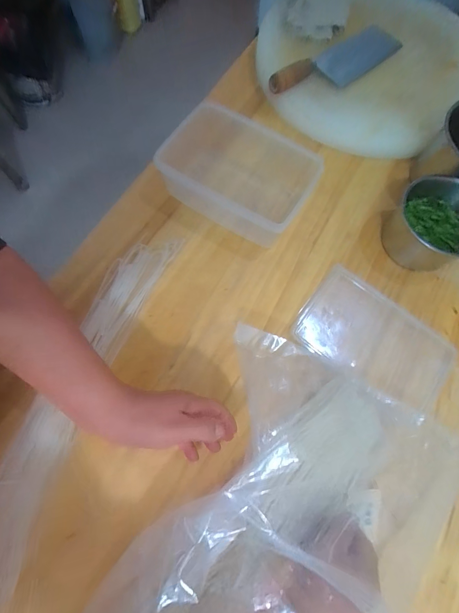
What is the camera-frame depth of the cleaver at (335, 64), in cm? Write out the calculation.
Opposite edges: (274, 94), (394, 37)
Actual size across the view ≈ 24.9 cm
Size in the image = √((394 − 274)² + (94 − 37)²) = 133 px
Focal length ≈ 290 px
Depth = focal length × actual size ÷ size in the image = 290 × 24.9 ÷ 133 = 54.3 cm
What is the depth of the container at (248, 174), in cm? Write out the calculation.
Opposite edges: (169, 135), (302, 207)
Actual size across the view ≈ 24.6 cm
Size in the image = √((302 − 169)² + (207 − 135)²) = 151 px
Depth = focal length × actual size ÷ size in the image = 290 × 24.6 ÷ 151 = 47.2 cm
